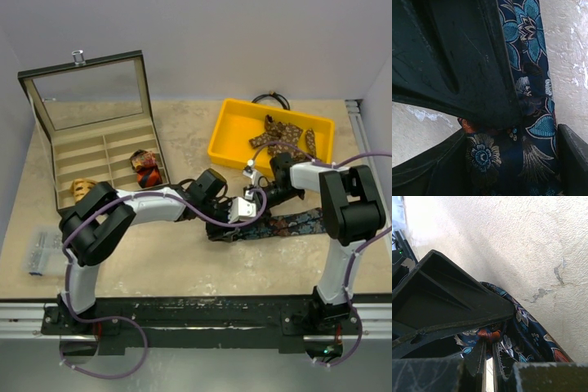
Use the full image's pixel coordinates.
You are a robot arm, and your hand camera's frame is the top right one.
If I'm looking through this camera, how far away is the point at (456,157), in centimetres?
Maybe 10.6 cm.
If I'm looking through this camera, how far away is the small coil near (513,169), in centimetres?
Roughly 11.8 cm from the viewpoint.
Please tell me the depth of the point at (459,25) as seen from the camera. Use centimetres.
About 8.2 cm.
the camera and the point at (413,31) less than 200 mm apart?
yes
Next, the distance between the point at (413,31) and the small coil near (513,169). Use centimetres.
Estimated: 7.4 cm.
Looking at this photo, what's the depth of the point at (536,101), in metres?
0.124 m, roughly.
